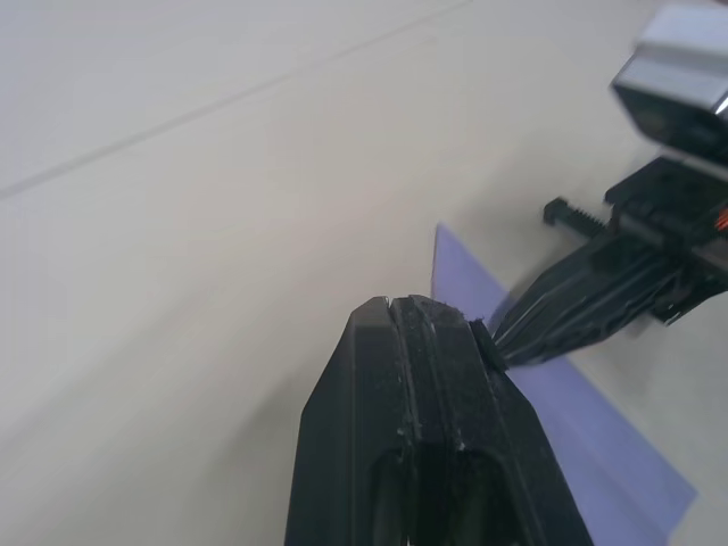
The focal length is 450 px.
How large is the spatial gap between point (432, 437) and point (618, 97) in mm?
142

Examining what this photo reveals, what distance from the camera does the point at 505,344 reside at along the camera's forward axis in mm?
165

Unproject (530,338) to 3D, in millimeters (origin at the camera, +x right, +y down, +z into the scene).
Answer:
(60, 24, 162)

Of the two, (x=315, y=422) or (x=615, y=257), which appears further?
(x=615, y=257)

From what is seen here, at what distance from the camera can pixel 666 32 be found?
128 millimetres

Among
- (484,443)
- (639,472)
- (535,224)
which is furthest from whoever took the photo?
(535,224)

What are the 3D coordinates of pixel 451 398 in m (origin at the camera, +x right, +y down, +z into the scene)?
(0.012, 0.017, 0.061)

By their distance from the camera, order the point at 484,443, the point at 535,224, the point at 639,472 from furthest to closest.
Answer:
the point at 535,224
the point at 639,472
the point at 484,443

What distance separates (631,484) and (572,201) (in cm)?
14.1

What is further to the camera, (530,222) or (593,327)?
(530,222)

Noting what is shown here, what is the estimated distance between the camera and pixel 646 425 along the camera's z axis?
16.4cm

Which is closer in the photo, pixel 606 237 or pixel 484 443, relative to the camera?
pixel 484 443

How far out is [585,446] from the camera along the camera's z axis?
0.156 m

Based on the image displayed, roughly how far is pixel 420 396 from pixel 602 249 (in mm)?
144

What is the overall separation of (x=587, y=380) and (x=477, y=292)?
0.054 metres

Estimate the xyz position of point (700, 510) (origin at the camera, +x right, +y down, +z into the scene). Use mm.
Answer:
(114, 81, 150)

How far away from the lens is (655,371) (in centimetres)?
17.7

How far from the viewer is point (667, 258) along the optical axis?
6.48 inches

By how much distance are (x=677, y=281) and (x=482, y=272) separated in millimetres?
73

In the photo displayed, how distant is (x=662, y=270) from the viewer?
0.537 ft

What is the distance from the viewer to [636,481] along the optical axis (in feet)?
0.501

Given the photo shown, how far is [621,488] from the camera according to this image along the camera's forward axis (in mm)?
151
